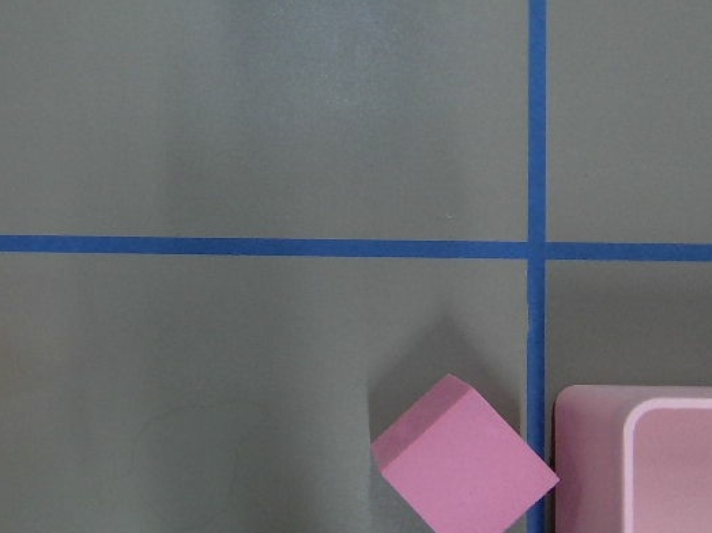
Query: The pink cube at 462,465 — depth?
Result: Roughly 29.6 cm.
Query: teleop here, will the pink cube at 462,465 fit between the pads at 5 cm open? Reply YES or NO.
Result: NO.
